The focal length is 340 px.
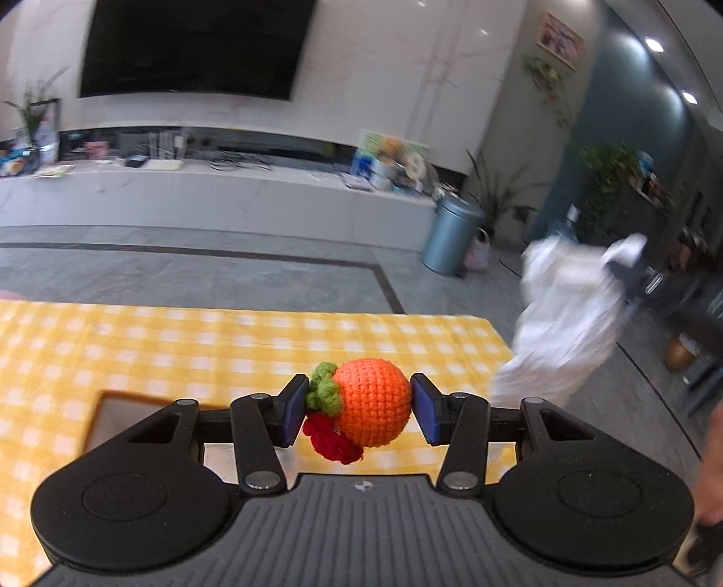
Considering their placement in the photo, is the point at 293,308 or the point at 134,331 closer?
the point at 134,331

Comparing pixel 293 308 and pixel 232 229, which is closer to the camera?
pixel 293 308

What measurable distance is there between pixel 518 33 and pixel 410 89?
2.831 ft

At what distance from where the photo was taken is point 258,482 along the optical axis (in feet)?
0.195

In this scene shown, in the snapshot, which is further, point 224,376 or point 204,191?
point 204,191

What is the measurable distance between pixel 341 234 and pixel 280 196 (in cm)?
39.6

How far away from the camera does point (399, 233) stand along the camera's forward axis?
185.4 cm

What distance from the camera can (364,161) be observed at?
178.3cm

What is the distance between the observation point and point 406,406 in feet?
0.420

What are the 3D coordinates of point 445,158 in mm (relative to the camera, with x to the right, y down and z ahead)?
(507, -876, 1905)

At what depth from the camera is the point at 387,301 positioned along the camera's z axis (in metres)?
1.476

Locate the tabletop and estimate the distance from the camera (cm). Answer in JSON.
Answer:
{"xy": [226, 343], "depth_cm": 50.5}

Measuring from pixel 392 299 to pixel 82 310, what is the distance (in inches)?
48.33

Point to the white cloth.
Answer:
(565,316)

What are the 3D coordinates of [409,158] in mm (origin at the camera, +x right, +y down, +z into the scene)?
(266, -811, 1792)

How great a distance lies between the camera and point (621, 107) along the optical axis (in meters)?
1.780

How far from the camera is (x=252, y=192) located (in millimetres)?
1524

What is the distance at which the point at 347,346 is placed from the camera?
577 mm

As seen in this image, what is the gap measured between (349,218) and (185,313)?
131.3 centimetres
